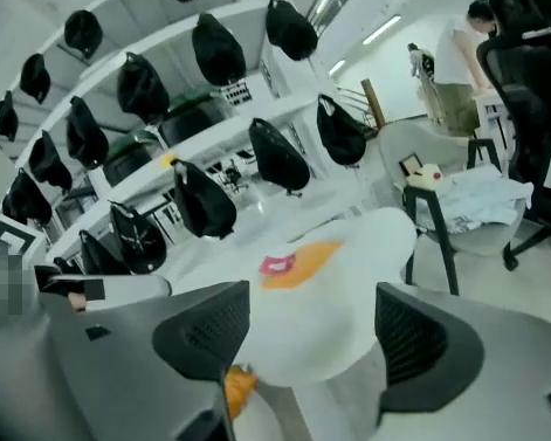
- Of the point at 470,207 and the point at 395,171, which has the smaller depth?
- The point at 470,207
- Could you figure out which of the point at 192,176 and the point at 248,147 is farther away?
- The point at 248,147
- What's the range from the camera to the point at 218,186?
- 52.9 centimeters
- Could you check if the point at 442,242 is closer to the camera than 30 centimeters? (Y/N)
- N
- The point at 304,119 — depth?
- 93.2 centimeters
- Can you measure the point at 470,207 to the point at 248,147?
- 117.8 centimeters
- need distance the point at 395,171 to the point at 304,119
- 63.1 centimeters
